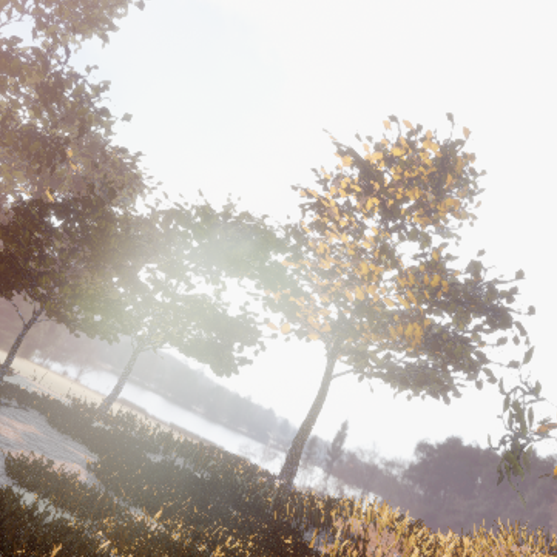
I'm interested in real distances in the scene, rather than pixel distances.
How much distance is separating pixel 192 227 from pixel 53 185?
10938mm

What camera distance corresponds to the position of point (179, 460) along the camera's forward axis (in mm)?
27537

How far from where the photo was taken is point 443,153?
134 ft

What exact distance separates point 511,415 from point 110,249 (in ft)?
65.0

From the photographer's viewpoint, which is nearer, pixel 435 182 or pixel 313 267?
pixel 313 267

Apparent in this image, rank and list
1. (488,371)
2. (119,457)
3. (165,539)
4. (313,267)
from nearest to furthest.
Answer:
(165,539)
(119,457)
(313,267)
(488,371)

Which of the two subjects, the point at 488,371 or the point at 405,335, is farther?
the point at 488,371

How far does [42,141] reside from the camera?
26319 mm

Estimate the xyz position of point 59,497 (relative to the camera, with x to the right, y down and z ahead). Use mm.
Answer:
(-4590, 4442, 10523)

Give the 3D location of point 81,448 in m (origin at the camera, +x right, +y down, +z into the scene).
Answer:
(-7.09, 5.87, 17.88)

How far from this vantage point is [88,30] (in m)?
29.8

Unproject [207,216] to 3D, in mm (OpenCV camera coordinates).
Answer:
(-5761, -5160, 38598)

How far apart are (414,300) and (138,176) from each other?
2341 cm

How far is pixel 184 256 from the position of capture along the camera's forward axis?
1397 inches

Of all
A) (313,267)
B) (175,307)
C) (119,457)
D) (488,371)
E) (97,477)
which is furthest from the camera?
(488,371)

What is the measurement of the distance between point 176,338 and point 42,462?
2189 centimetres

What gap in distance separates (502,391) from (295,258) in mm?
17983

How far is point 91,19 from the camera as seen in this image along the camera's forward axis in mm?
29765

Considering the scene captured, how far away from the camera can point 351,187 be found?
141 feet

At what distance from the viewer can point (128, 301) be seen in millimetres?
20332

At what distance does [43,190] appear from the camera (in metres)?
37.8

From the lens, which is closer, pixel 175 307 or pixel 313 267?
pixel 175 307

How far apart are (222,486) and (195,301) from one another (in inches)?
860
